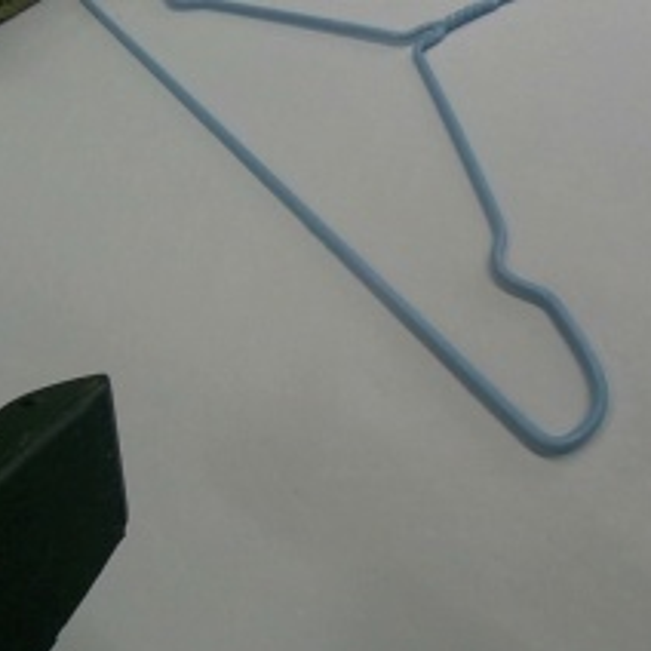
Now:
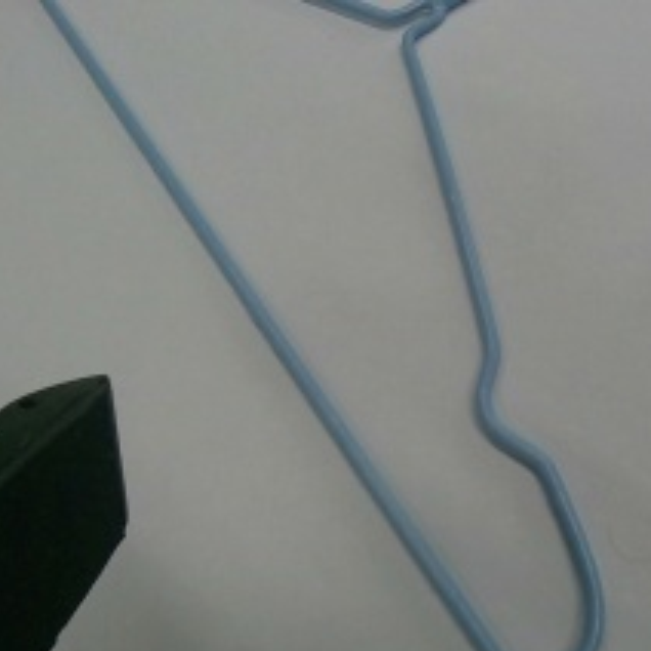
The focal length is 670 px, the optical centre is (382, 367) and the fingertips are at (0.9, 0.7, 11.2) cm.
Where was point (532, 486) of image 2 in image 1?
[542, 315]
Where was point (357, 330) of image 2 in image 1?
[392, 229]
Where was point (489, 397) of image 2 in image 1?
[502, 259]
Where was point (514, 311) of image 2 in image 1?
[516, 207]
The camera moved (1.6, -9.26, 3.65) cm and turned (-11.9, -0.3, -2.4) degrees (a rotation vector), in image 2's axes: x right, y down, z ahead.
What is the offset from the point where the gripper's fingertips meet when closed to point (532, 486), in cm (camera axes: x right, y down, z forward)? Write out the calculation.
In image 1: (542, 315)
Lens distortion: small
Without the rotation = (542, 315) rotated by (11.9, 0.3, 2.4) degrees = (557, 178)
Shift in y = 178 - 486 = -308 px
Pixels from centre = 178 - 367 = -189 px
Depth = (focal length · move down - pixels from centre · move ahead) / shift = (670 · (-9.26) - (-189) · 3.65) / (-308) = (-6204.2 - (-689.85)) / (-308) = -5514.35 / (-308) = 17.9 cm
Right of the camera = (x - centre x) · depth / focal length = (532 - 382) · 17.9 / 670 = 4.0 cm
Down from the camera = (y - centre y) · depth / focal length = (486 - 367) · 17.9 / 670 = 3.2 cm
Offset = (right, down, depth) - fingertips = (4.0, 3.2, 17.9) - (0.9, 0.7, 11.2) = (3.1, 2.5, 6.7) cm
Between the fingers? no
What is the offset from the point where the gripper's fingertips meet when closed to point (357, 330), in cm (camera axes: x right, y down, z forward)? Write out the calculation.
In image 1: (392, 229)
Lens distortion: small
Without the rotation = (392, 229) rotated by (11.9, 0.3, 2.4) degrees = (406, 76)
Shift in y = 76 - 330 = -254 px
Pixels from centre = 76 - 367 = -291 px
Depth = (focal length · move down - pixels from centre · move ahead) / shift = (670 · (-9.26) - (-291) · 3.65) / (-254) = (-6204.2 - (-1062.15)) / (-254) = -5142.05 / (-254) = 20.2 cm
Right of the camera = (x - centre x) · depth / focal length = (357 - 382) · 20.2 / 670 = -0.8 cm
Down from the camera = (y - centre y) · depth / focal length = (330 - 367) · 20.2 / 670 = -1.1 cm
Offset = (right, down, depth) - fingertips = (-0.8, -1.1, 20.2) - (0.9, 0.7, 11.2) = (-1.7, -1.8, 9.0) cm
Between the fingers? no
